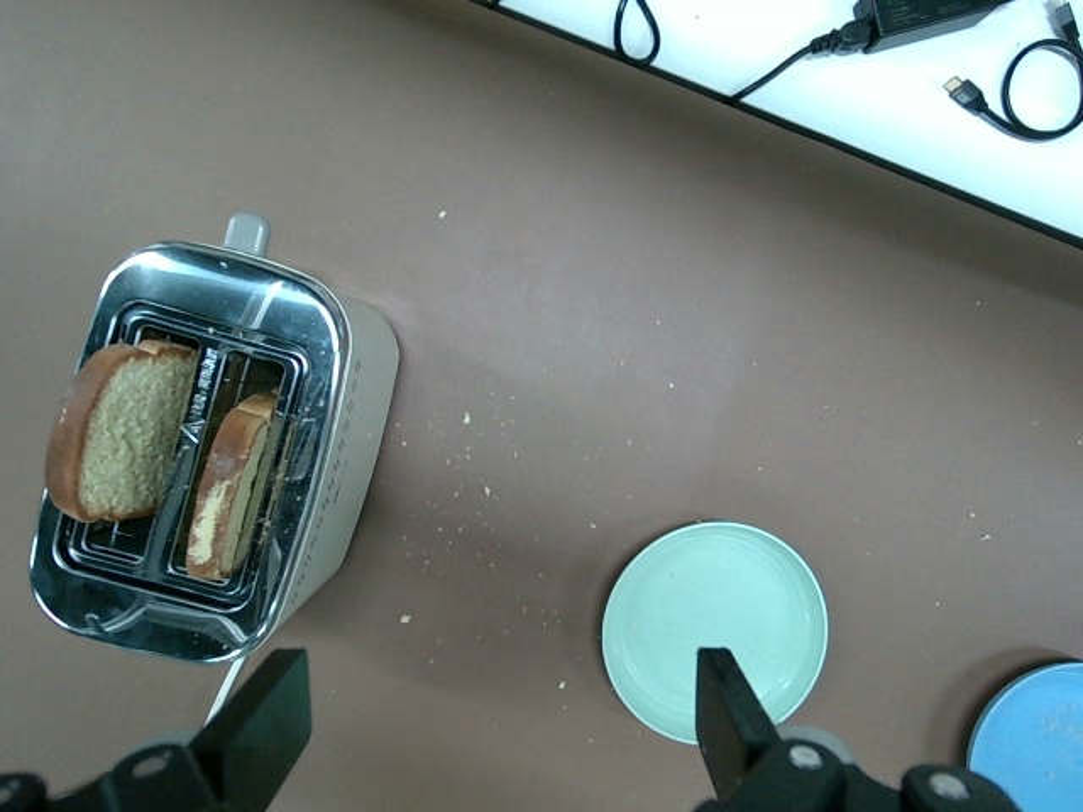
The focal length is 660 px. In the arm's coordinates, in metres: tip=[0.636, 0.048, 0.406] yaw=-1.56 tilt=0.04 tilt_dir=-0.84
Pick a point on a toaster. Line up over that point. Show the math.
Toaster: at (268, 330)
Going straight down, the gripper lands at: (523, 454)
Error right in the image ≈ -0.146 m
Error up in the image ≈ 0.100 m
Image right, in the arm's axes = (cos(yaw), sin(yaw)) = (cos(-1.56), sin(-1.56)) = (0.011, -1.000)
Image up, in the arm's axes = (-sin(yaw), cos(yaw)) = (1.000, 0.011)
Move = error right * image right + error up * image up = -0.146 * (0.011, -1.000) + 0.100 * (1.000, 0.011) = (0.098, 0.147) m
Target = tip + move = (0.636, 0.048) + (0.098, 0.147) = (0.734, 0.195) m
Length of the move = sqrt(0.098^2 + 0.147^2) = 0.177 m
Already lined up (within 0.02 m)? 0.177 >= 0.02, so no
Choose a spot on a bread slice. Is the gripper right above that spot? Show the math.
Bread slice: at (126, 401)
Going straight down, the gripper lands at: (523, 454)
Error right in the image ≈ -0.218 m
Error up in the image ≈ 0.059 m
Image right, in the arm's axes = (cos(yaw), sin(yaw)) = (cos(-1.56), sin(-1.56)) = (0.011, -1.000)
Image up, in the arm's axes = (-sin(yaw), cos(yaw)) = (1.000, 0.011)
Move = error right * image right + error up * image up = -0.218 * (0.011, -1.000) + 0.059 * (1.000, 0.011) = (0.057, 0.219) m
Target = tip + move = (0.636, 0.048) + (0.057, 0.219) = (0.693, 0.267) m
Length of the move = sqrt(0.057^2 + 0.219^2) = 0.226 m
Lined up (within 0.02 m)? 0.226 >= 0.02, so no
